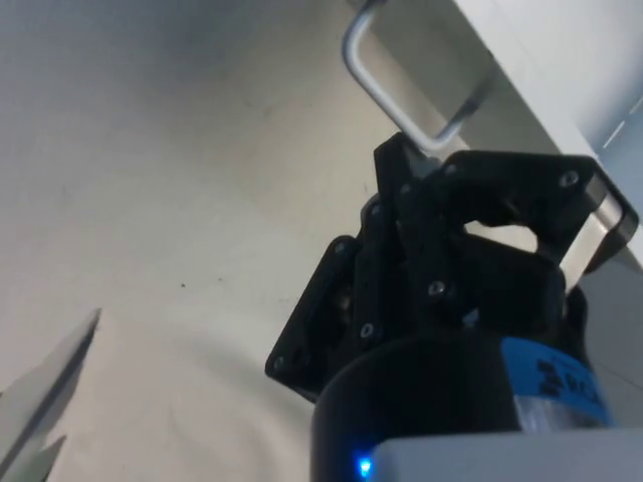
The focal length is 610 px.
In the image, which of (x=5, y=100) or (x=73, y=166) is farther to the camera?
(x=73, y=166)

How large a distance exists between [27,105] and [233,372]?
11.62 inches

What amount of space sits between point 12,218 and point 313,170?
0.250 m

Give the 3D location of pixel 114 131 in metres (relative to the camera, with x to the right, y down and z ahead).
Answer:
(-0.160, -0.092, 0.469)

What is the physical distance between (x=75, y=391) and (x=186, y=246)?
152mm

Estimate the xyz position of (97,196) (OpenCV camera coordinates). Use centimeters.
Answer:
(-17.6, -4.3, 48.0)

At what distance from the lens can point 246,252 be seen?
0.556m

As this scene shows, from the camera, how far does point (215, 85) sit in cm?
49.4

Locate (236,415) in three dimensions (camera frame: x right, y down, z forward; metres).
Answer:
(-0.086, 0.162, 0.609)

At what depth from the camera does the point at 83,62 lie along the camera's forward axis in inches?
17.52

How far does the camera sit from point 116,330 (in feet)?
1.713

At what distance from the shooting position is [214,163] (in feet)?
1.687

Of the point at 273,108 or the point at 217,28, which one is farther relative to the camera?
the point at 273,108

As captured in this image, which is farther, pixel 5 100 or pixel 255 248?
pixel 255 248

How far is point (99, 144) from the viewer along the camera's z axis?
46.8 cm

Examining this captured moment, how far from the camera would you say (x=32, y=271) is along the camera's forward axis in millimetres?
476

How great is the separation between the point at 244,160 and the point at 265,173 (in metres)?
0.024

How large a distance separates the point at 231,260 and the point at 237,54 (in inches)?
6.96

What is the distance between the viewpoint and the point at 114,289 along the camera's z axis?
51.0 cm

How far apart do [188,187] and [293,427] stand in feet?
0.945

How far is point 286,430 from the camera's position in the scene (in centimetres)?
64.4

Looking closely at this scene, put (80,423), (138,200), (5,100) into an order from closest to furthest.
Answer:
(5,100) → (138,200) → (80,423)

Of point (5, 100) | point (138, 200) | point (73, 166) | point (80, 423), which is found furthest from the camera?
point (80, 423)
